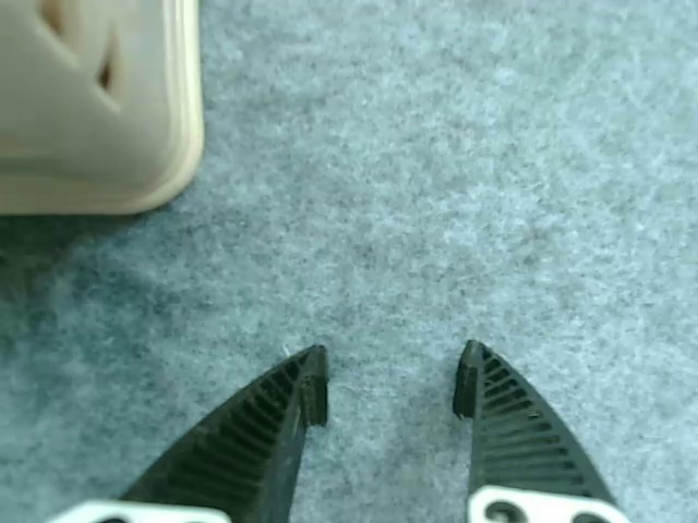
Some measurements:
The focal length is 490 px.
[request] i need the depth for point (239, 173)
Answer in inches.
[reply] Roughly 5.4 inches from the viewpoint.
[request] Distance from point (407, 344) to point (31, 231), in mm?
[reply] My estimate is 108 millimetres.
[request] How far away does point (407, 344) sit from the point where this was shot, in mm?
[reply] Point (407, 344) sits about 137 millimetres away.
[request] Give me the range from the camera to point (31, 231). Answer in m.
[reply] 0.136 metres.
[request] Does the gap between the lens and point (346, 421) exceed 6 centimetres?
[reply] Yes
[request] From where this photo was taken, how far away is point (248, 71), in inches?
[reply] It's 5.6 inches away.
